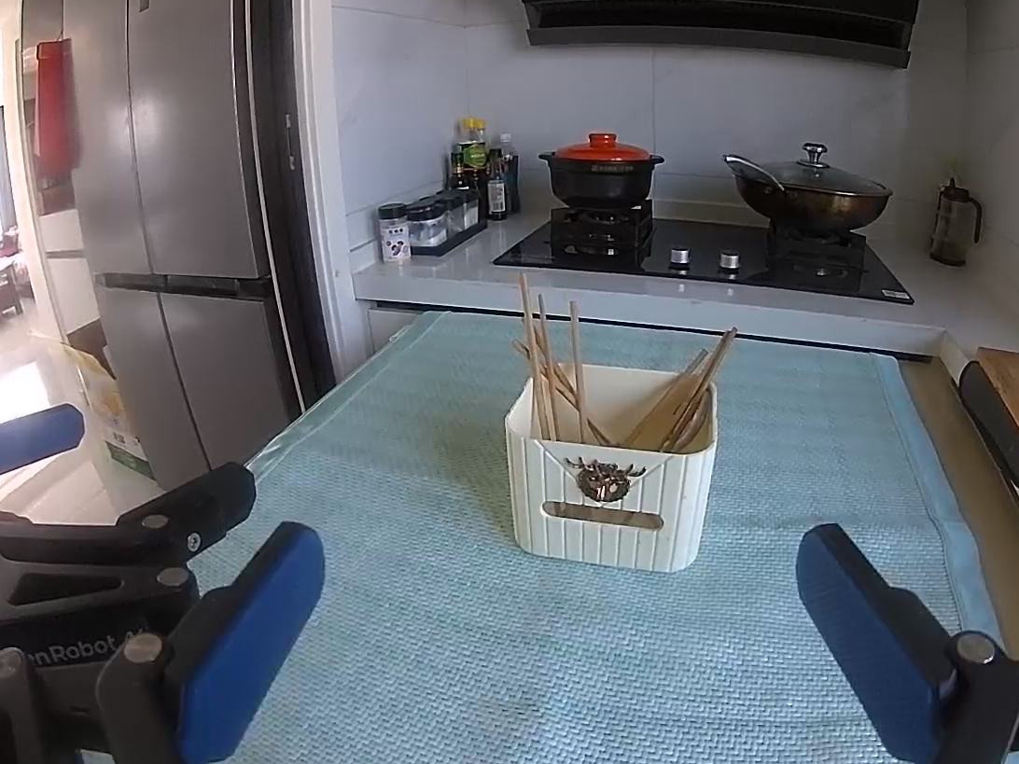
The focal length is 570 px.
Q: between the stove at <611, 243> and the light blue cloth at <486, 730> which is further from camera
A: the stove
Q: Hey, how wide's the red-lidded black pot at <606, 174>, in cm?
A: roughly 20 cm
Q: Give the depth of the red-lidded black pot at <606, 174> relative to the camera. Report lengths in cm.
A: roughly 105 cm
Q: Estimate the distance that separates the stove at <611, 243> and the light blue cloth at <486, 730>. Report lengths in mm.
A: roughly 916 mm
